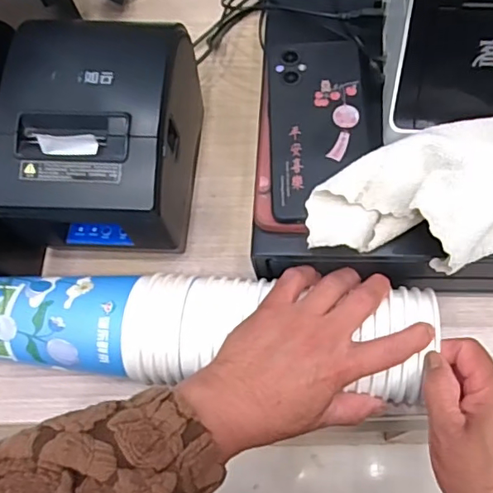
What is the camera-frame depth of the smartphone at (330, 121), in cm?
40.0
